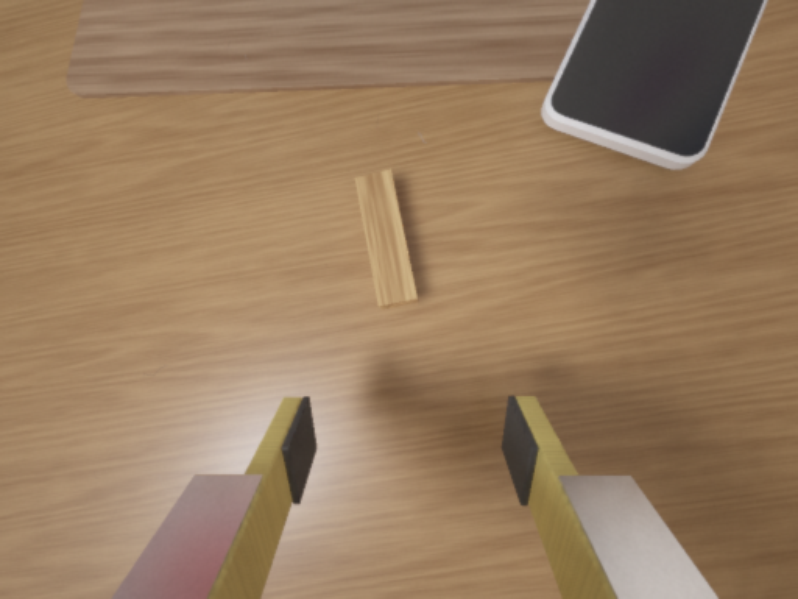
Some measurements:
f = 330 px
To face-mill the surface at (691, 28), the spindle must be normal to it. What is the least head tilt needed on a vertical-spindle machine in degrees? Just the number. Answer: 0
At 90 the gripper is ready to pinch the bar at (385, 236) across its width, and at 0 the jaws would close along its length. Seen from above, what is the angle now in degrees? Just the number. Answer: 79
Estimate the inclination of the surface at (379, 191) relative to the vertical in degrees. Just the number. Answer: 90
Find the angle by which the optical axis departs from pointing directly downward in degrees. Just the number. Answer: 11
